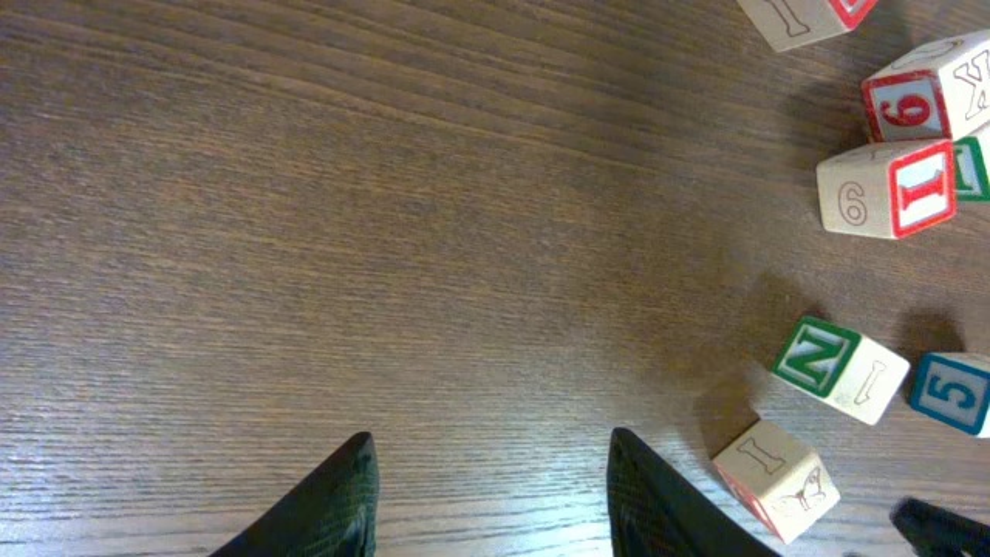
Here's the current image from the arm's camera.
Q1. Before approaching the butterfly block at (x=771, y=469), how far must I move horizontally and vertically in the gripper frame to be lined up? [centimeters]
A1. Go 11.4 centimeters right and 8.9 centimeters down.

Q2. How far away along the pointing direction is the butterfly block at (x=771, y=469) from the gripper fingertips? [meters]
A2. 0.080 meters in the pointing direction.

